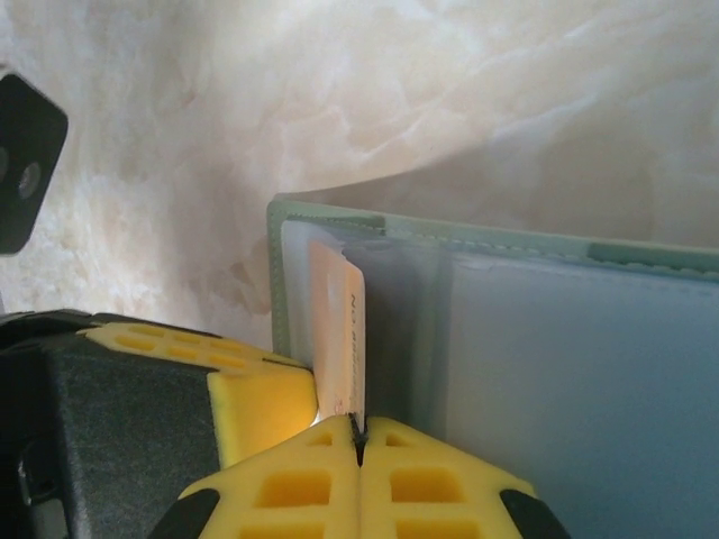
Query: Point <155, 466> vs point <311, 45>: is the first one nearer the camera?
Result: yes
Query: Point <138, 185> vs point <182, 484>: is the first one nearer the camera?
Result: no
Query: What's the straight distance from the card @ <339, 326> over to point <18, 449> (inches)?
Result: 3.0
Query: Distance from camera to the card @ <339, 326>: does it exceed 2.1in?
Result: yes
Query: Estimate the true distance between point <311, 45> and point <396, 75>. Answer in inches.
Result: 1.2
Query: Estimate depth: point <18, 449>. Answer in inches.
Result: 3.8
